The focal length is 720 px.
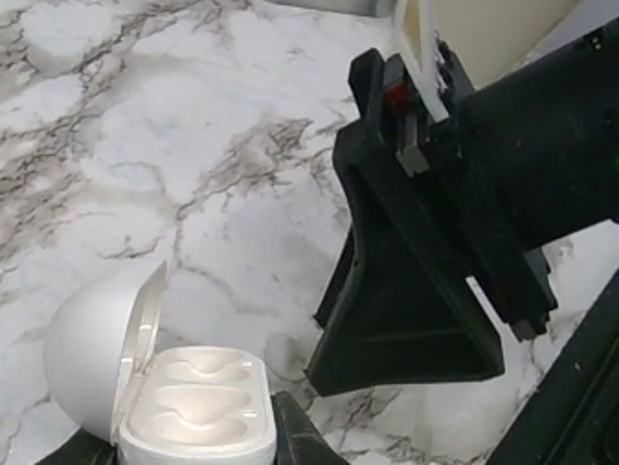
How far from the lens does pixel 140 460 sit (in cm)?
9.6

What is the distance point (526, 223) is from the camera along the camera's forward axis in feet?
0.772

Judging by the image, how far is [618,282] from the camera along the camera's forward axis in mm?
509

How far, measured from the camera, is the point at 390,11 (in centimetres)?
21.7

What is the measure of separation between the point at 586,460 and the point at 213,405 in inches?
13.12

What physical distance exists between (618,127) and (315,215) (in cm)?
21.4

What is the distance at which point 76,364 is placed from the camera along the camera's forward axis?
10.0 cm

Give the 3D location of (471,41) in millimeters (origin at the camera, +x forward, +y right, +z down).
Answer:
(543, 113, -134)

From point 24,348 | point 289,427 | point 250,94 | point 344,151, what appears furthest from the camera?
point 250,94

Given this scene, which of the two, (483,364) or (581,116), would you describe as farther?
(483,364)

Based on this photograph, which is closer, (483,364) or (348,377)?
(483,364)

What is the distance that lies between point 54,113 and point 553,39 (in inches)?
19.06

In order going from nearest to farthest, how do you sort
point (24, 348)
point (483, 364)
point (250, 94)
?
1. point (483, 364)
2. point (24, 348)
3. point (250, 94)

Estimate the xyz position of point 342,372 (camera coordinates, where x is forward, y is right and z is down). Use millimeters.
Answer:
(284, 13, 56)

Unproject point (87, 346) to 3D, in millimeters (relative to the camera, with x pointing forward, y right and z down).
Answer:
(100, -32, 16)

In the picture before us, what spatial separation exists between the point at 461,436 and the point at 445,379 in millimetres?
106

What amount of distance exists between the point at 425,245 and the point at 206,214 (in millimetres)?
175

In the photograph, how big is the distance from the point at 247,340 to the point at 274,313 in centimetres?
2.5

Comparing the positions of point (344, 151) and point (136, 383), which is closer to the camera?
point (136, 383)

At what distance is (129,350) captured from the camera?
0.348 feet

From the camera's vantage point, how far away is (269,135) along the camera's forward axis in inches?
17.38

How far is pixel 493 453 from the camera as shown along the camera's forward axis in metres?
0.365

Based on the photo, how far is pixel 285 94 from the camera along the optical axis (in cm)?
47.4
